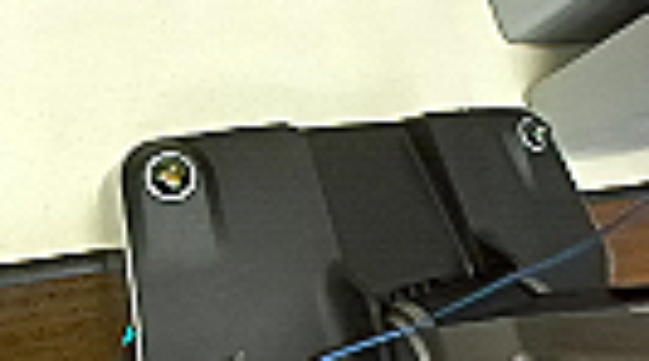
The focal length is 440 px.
Q1. For this image, determine the depth of the spot at <70, 139>.
A1. The spot at <70, 139> has a depth from the camera of 71.7 cm.

Q2. For this image, determine the depth of the spot at <534, 334>.
A2. The spot at <534, 334> has a depth from the camera of 31.4 cm.

Q3. For this image, determine the depth of the spot at <241, 163>.
A3. The spot at <241, 163> has a depth from the camera of 50.8 cm.

Q4. For this image, determine the depth of the spot at <534, 139>.
A4. The spot at <534, 139> has a depth from the camera of 68.4 cm.

Q5. For this image, determine the depth of the spot at <344, 134>.
A5. The spot at <344, 134> has a depth from the camera of 62.3 cm.

Q6. For this image, determine the depth of the spot at <514, 348>.
A6. The spot at <514, 348> has a depth from the camera of 33.0 cm.

